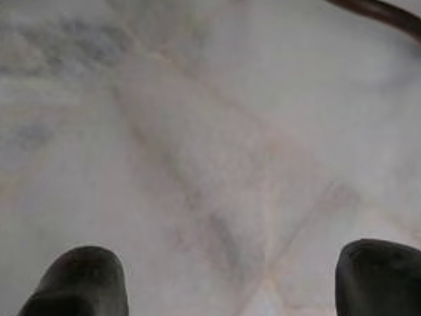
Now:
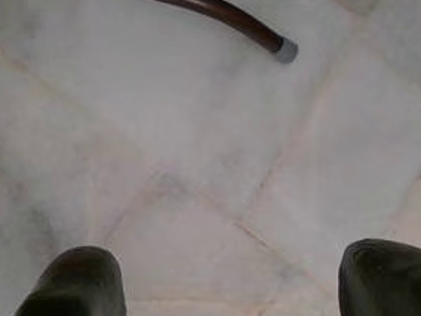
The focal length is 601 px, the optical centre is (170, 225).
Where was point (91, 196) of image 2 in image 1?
[267, 204]
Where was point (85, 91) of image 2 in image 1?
[256, 101]
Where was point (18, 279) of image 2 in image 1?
[198, 285]
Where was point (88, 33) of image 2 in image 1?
[256, 44]
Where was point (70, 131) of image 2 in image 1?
[243, 139]
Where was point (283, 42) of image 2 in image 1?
out of view
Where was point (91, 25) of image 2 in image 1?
[259, 37]
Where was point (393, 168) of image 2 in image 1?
out of view
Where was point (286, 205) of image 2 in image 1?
out of view
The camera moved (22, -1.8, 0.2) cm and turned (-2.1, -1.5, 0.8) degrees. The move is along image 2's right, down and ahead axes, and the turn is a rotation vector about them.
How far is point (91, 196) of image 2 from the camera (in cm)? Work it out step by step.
Same point in image 1: (267, 204)
Lens distortion: small
Corrected for the turn = (267, 204) rotated by (2.1, 1.5, -0.8) degrees = (283, 180)
Parallax in x = 283 - 91 = 192 px
Pixels from centre = 283 - 170 = 113 px
Depth = (focal length * move right - pixels from centre * move ahead) / parallax = (601 * 22 - 113 * 0.2) / 192 = (13222 - 22.6) / 192 = 13199.4 / 192 = 68.7 cm
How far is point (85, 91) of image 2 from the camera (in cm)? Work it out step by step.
Same point in image 1: (256, 101)
Lens distortion: small
Corrected for the turn = (256, 101) rotated by (2.1, 1.5, -0.8) degrees = (271, 76)
Parallax in x = 271 - 85 = 186 px
Pixels from centre = 271 - 170 = 101 px
Depth = (focal length * move right - pixels from centre * move ahead) / parallax = (601 * 22 - 101 * 0.2) / 186 = (13222 - 20.2) / 186 = 13201.8 / 186 = 71.0 cm
